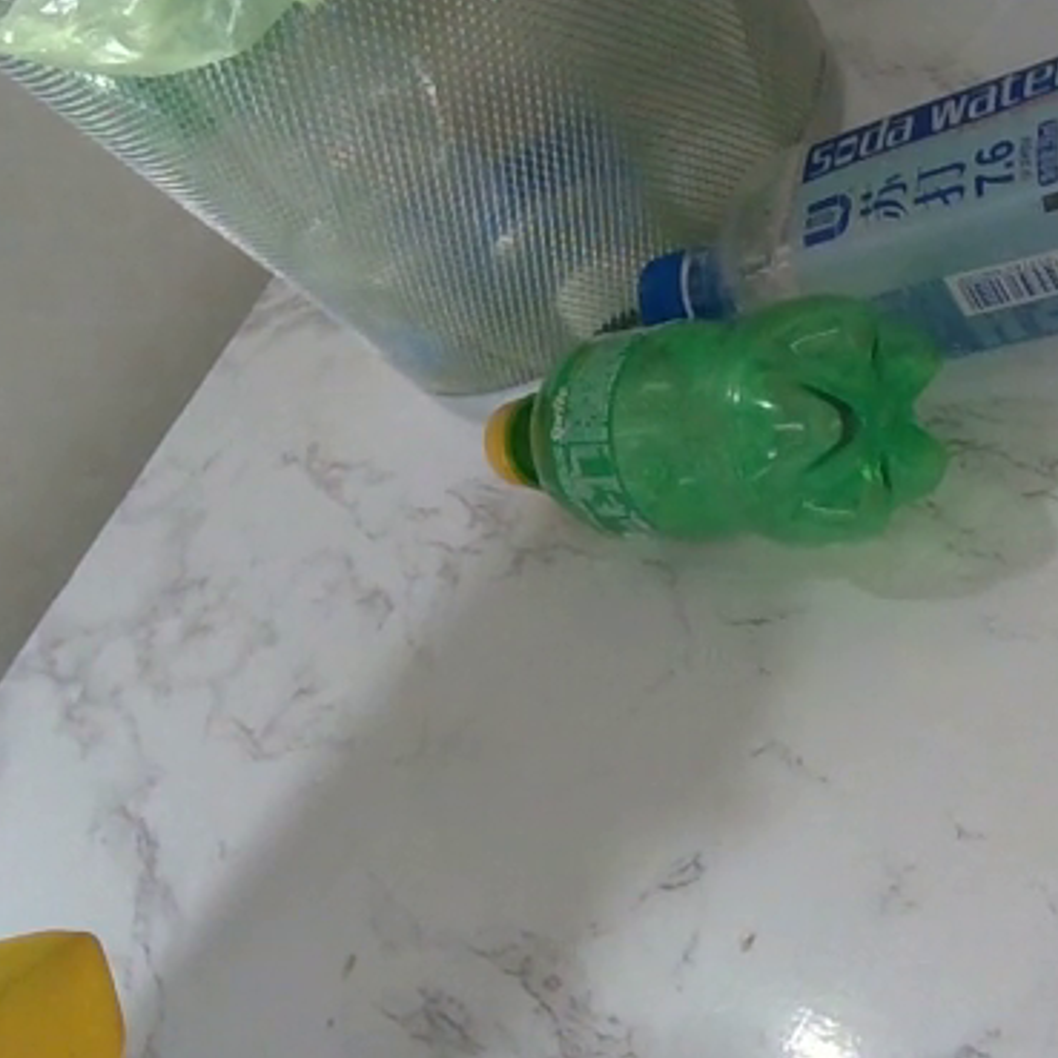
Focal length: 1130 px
Suppose someone pokes the green bottle seen at (738, 417) so it slides right in the picture; does it go away from the centre or toward the centre of the frame? away from the centre
Within the frame, could more equal-width items be lined up side by side to the right of the green bottle seen at (738, 417) than to its left? no
